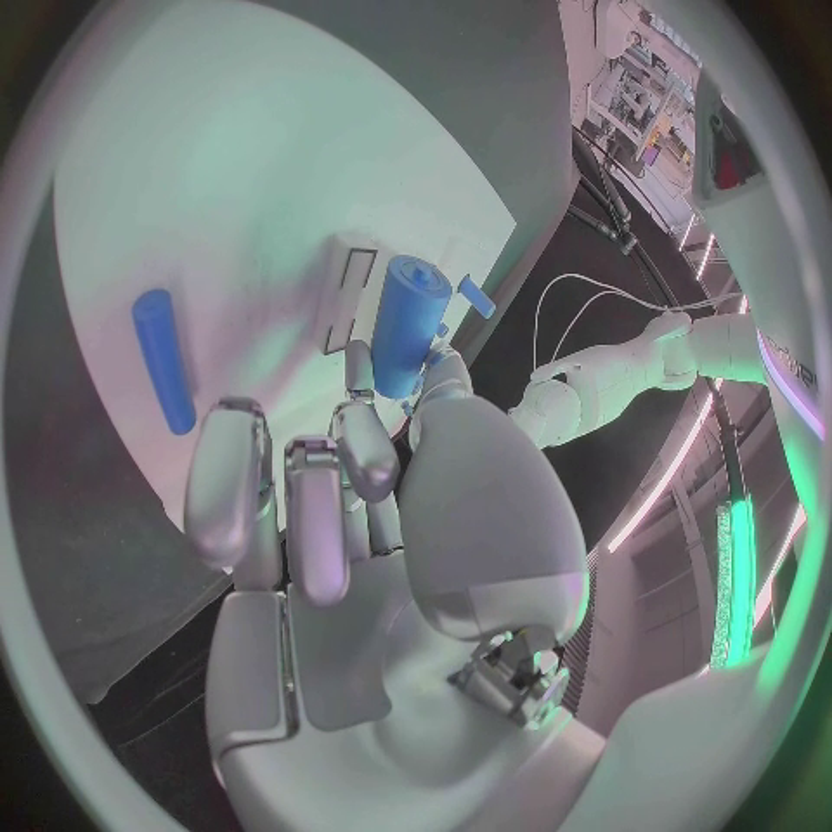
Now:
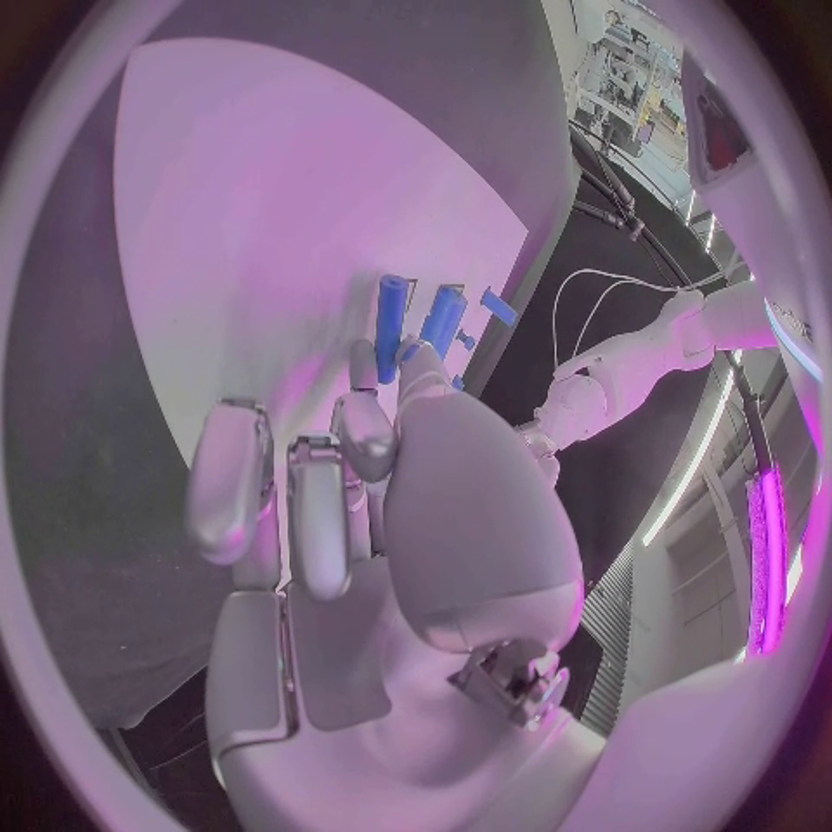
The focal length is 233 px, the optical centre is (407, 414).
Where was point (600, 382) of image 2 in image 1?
[577, 390]
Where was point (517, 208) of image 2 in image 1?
[506, 199]
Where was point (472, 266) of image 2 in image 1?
[451, 250]
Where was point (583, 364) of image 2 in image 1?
[561, 370]
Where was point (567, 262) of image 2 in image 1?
[555, 264]
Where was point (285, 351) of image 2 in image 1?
[229, 322]
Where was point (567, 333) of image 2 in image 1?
[548, 336]
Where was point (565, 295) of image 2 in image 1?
[550, 297]
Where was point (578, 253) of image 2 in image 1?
[567, 257]
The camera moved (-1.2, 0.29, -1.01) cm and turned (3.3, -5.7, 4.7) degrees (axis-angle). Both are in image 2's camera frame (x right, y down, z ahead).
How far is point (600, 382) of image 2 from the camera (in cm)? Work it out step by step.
Match in image 1: (577, 390)
Lens distortion: too large to triangulate
Depth: about 31.1 cm
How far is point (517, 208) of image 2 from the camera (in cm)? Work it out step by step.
Match in image 1: (506, 199)
Lens distortion: too large to triangulate
Depth: about 20.4 cm
